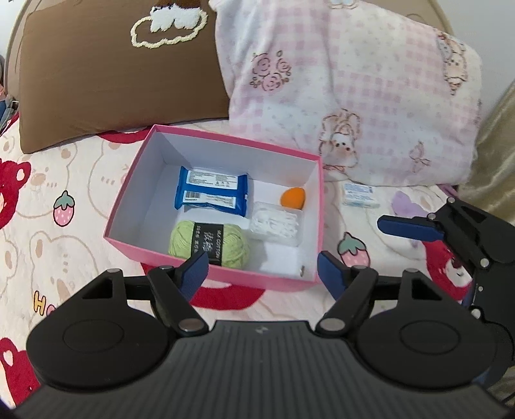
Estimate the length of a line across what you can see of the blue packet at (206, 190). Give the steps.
Real span ≈ 12.4 cm
Edge pixels: (177, 187), (247, 195)
Span in the image = √((247 − 177)² + (195 − 187)²) = 70 px
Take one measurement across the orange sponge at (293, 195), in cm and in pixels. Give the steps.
Real span ≈ 3.7 cm
Edge pixels: (291, 207), (295, 187)
Span in the image = √((295 − 291)² + (207 − 187)²) = 20 px
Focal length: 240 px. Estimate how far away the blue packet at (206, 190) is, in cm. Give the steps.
Depth = focal length × real span / span in the image = 240 × 12.4 / 70 = 42.5 cm
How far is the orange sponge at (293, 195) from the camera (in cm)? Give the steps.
Depth = focal length × real span / span in the image = 240 × 3.7 / 20 = 44.4 cm
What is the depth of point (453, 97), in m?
0.373
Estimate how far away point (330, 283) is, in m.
0.120
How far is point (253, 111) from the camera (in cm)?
40.3
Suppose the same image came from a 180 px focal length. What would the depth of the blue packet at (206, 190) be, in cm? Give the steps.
Depth = focal length × real span / span in the image = 180 × 12.4 / 70 = 31.9 cm
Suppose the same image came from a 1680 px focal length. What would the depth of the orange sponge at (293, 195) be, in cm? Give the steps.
Depth = focal length × real span / span in the image = 1680 × 3.7 / 20 = 310.8 cm
